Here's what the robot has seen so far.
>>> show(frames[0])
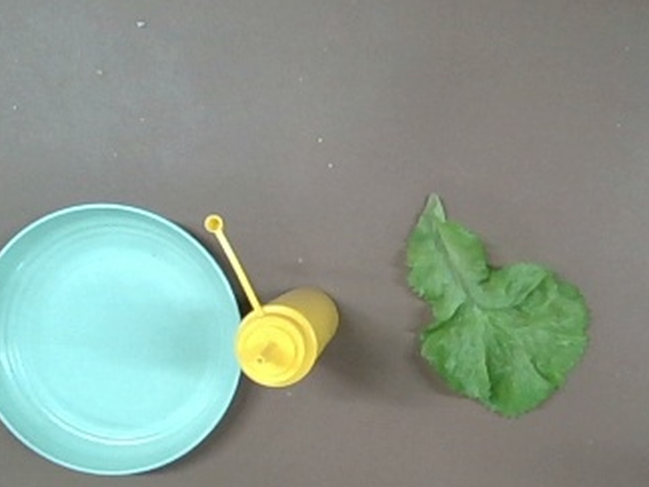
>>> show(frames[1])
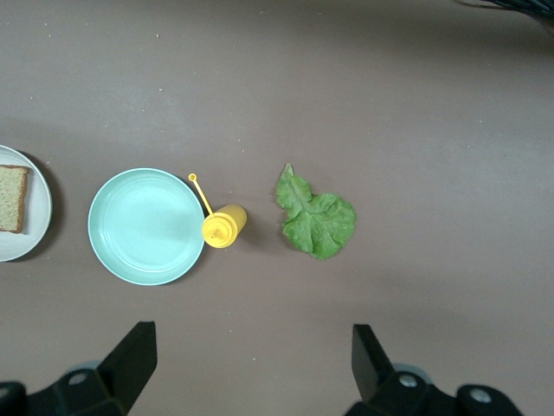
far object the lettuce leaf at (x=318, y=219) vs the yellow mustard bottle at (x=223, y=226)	The lettuce leaf
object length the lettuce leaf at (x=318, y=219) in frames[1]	5.6 inches
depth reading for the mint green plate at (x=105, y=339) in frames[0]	22.7 inches
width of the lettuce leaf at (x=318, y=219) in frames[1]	3.9 inches
